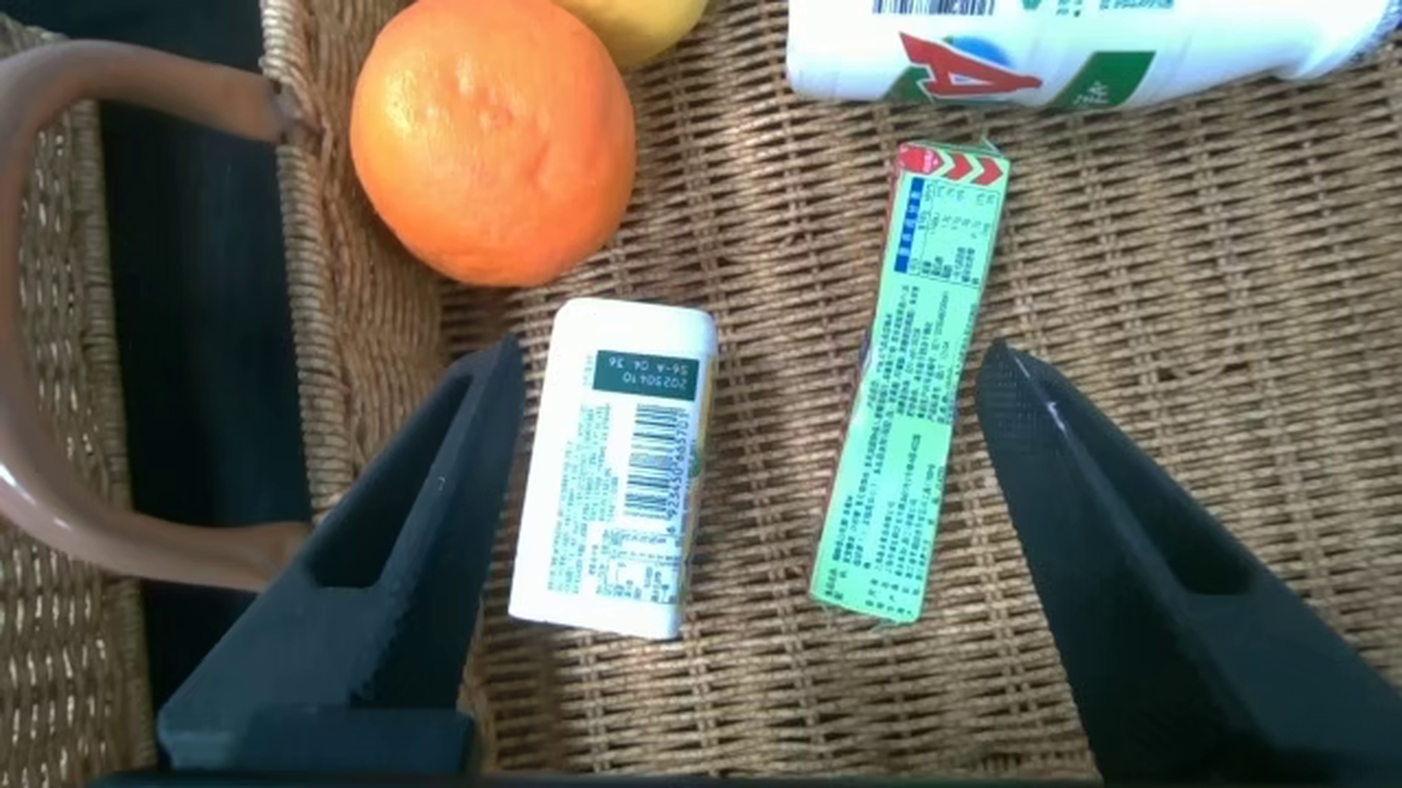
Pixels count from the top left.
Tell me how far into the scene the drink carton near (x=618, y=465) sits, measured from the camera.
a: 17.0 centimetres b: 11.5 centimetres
a
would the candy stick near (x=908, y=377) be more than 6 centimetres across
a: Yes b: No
b
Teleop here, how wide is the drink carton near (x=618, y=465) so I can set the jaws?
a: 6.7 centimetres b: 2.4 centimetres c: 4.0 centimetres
c
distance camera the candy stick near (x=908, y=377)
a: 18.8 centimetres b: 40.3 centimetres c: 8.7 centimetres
a
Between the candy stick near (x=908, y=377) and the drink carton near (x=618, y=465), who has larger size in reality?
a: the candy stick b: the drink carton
a
